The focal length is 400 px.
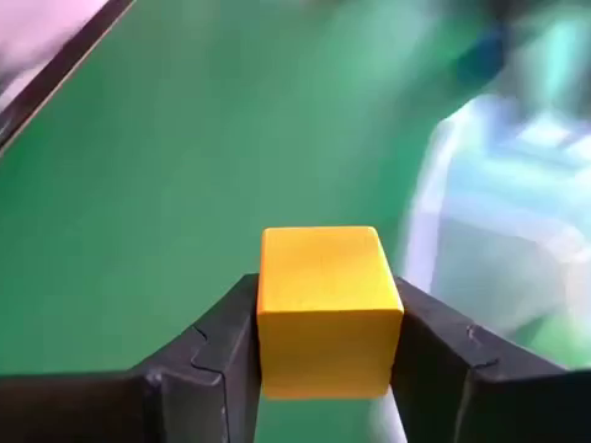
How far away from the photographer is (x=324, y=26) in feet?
1.291

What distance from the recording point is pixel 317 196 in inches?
11.33

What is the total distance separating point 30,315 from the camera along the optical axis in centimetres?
22.5

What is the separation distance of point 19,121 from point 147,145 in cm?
10.0

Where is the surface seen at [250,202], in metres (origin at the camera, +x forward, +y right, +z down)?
(0.280, -0.031, -0.013)

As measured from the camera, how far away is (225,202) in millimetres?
278

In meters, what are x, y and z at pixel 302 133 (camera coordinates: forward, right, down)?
(0.318, 0.005, -0.069)

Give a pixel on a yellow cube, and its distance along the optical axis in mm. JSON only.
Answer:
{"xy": [328, 311], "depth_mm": 79}

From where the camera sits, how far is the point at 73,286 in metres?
0.236

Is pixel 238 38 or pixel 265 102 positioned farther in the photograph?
pixel 238 38

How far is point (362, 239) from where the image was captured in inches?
4.03

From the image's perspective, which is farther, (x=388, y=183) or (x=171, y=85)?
(x=171, y=85)

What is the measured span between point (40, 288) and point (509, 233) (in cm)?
31.0

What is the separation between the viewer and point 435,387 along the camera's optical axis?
7.0 centimetres

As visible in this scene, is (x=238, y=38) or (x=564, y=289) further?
(x=238, y=38)

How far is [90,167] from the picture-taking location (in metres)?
0.281

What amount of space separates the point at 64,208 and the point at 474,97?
0.343 m

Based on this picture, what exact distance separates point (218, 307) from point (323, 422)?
16.1cm
